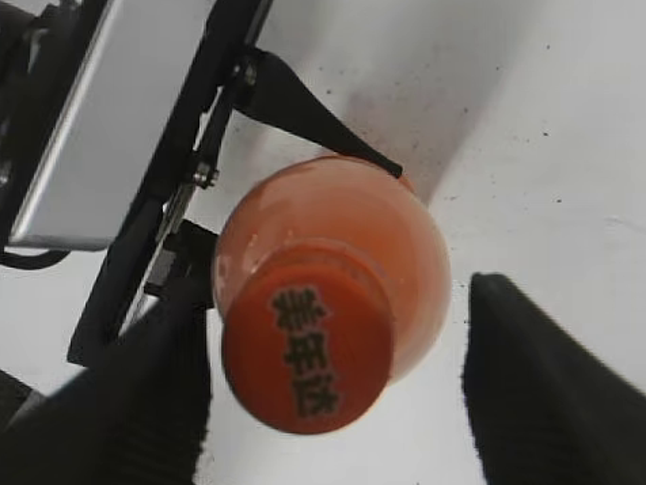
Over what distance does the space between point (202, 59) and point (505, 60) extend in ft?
0.561

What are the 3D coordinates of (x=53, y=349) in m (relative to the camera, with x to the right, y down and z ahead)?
(-0.145, 0.057, 0.373)

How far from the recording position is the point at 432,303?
15.5 centimetres

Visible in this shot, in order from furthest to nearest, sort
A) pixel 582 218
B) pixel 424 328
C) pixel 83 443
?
1. pixel 582 218
2. pixel 424 328
3. pixel 83 443

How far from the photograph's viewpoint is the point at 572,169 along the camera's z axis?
13.00 inches

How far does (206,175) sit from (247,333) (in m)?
0.113

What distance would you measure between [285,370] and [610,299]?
0.271m

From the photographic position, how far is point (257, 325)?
0.114 m

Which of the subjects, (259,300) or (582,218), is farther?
(582,218)

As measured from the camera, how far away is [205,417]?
0.385ft

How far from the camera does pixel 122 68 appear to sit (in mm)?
151

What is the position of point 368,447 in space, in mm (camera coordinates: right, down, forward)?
(24, 108, 364)

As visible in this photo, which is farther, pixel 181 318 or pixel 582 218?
pixel 582 218

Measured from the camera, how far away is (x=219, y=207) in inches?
13.84

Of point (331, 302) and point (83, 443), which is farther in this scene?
point (331, 302)

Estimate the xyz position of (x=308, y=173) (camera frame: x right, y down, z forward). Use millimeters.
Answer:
(-4, -17, 167)

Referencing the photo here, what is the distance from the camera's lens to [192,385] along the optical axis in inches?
4.25

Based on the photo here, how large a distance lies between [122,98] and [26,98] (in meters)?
0.023

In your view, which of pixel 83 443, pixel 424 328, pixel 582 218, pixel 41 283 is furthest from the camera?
pixel 41 283

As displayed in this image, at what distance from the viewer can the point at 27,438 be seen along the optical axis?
0.076 meters

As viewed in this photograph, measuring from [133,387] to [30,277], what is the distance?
0.312m

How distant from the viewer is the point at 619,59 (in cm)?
32.0

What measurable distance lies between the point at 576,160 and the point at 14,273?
301 mm
